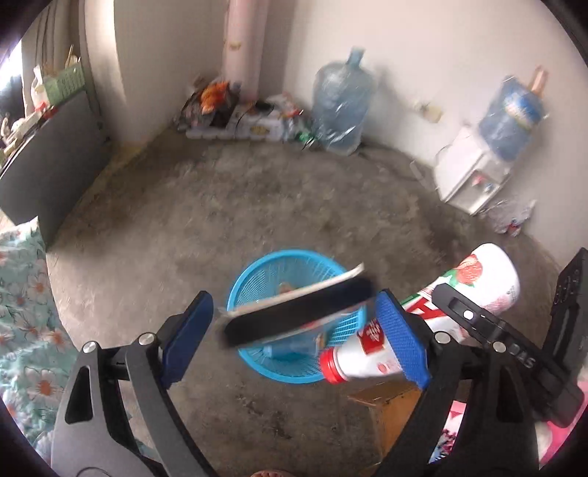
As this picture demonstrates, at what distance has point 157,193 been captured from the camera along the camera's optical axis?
28.72 inches

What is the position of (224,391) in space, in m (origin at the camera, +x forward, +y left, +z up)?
(0.451, 0.181, -0.403)

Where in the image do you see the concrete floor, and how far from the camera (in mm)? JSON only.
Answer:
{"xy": [257, 206], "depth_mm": 763}

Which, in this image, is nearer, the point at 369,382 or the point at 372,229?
the point at 369,382

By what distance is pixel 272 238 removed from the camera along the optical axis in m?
0.70

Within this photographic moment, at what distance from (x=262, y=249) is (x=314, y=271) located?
255 mm

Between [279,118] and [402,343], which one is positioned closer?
[402,343]

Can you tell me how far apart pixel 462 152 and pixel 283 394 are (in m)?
1.22

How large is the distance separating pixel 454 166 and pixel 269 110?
0.94 metres

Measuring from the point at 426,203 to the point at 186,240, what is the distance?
1007 mm

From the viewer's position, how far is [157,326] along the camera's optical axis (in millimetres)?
505

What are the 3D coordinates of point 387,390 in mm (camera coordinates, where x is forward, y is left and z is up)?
(411, -221, -377)

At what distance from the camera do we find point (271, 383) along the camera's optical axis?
482mm

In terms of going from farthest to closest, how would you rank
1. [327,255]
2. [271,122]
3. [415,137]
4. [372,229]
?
[415,137]
[271,122]
[372,229]
[327,255]

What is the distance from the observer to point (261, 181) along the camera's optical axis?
2.707 ft

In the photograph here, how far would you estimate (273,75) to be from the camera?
980 mm

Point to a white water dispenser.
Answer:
(474, 180)

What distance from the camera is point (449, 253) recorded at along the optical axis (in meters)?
0.80

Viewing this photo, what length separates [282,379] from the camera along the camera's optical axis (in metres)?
0.32

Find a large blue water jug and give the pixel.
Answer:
(344, 110)
